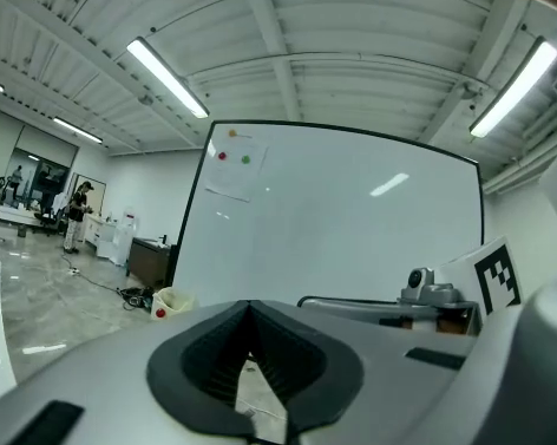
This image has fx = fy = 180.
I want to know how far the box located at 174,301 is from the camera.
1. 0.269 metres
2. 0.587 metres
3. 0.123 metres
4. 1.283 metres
2. 0.587 metres
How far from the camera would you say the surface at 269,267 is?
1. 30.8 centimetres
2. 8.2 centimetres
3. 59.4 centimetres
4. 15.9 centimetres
3. 59.4 centimetres
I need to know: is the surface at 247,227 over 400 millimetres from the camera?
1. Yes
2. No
1. Yes
